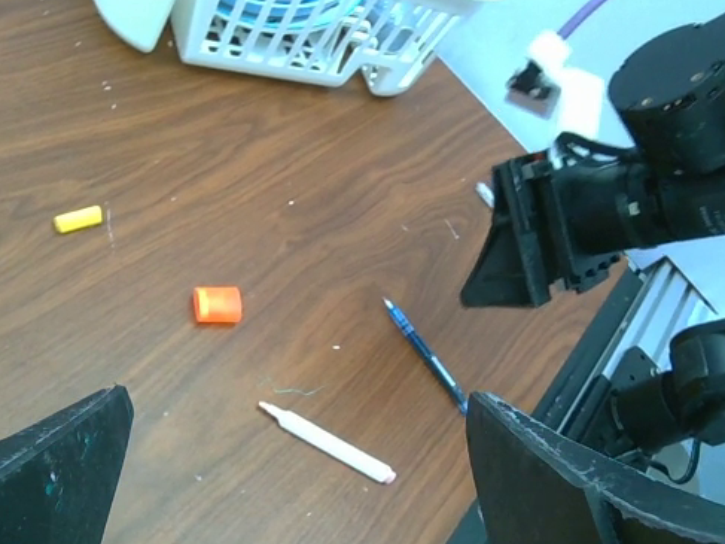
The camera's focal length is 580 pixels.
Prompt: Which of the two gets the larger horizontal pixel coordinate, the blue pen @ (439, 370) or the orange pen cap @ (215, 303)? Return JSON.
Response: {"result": "the blue pen"}

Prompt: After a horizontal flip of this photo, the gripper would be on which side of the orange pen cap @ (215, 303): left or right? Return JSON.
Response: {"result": "left"}

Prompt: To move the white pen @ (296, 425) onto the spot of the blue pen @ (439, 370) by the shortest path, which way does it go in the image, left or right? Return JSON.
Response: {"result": "right"}

